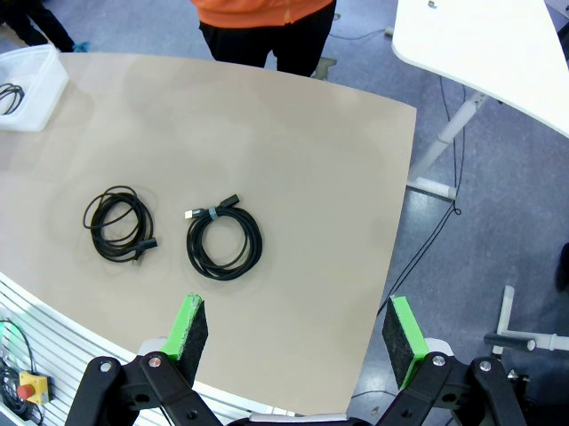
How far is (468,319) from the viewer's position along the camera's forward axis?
1.325 m

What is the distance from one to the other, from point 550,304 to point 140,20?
322.2cm

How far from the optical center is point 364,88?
161.2 cm

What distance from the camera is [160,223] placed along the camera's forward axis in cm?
54.4

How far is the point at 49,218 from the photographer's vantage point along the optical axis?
0.555 metres

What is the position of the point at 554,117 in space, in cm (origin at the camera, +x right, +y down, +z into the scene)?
(69.7, -27.0, 59.5)

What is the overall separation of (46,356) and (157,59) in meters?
0.798

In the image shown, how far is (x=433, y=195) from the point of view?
146.4 cm

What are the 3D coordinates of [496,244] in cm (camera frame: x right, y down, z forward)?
(106.5, 11.9, 139.4)

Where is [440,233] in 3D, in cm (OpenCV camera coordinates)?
(73.5, 6.1, 142.2)

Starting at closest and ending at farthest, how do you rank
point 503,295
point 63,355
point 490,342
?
1. point 63,355
2. point 490,342
3. point 503,295

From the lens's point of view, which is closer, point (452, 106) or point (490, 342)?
point (490, 342)

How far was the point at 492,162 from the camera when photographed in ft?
4.900

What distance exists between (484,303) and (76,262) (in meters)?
1.621

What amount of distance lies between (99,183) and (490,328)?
167.5cm

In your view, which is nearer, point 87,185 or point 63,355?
point 87,185

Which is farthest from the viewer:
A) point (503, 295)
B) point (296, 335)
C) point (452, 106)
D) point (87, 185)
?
point (452, 106)

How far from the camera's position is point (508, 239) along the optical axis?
1397 mm

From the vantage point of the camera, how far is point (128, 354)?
620 mm

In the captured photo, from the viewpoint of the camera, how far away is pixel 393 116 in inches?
22.89

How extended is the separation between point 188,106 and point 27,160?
44.1cm

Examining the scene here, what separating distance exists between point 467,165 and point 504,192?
0.265 m

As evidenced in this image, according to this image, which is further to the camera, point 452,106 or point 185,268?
point 452,106
